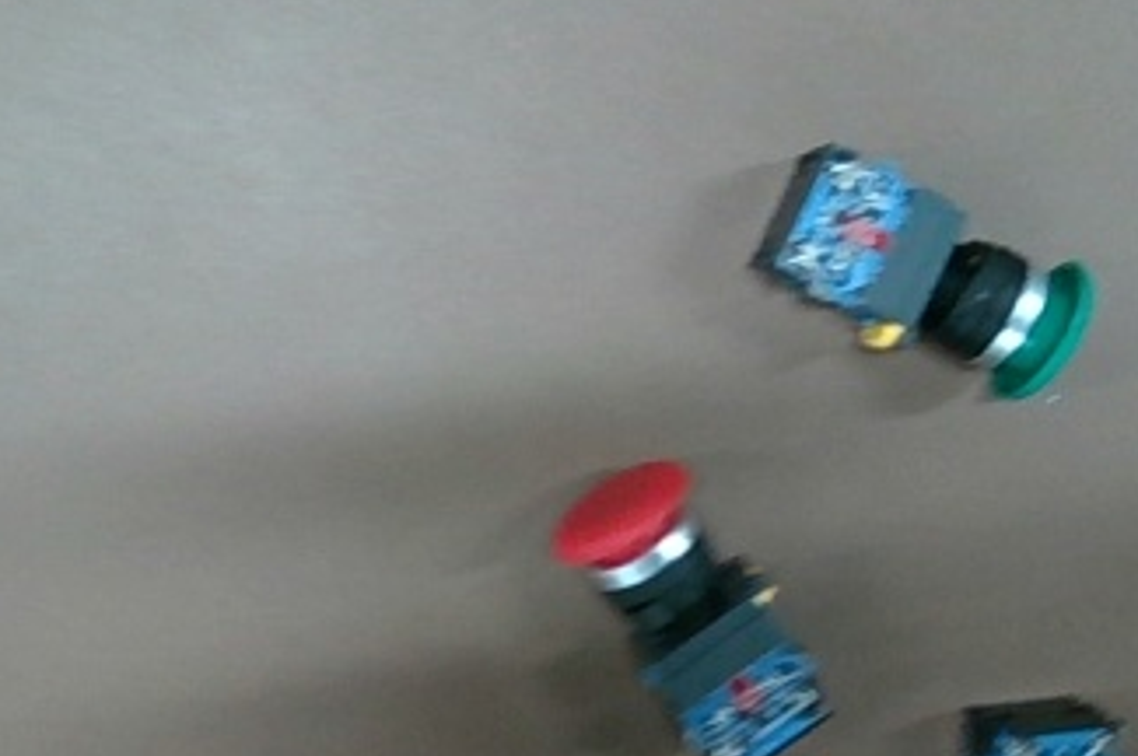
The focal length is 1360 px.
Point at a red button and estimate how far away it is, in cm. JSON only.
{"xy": [639, 505], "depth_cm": 32.9}
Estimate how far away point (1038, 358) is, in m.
0.332
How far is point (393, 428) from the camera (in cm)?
35.0
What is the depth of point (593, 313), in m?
0.351
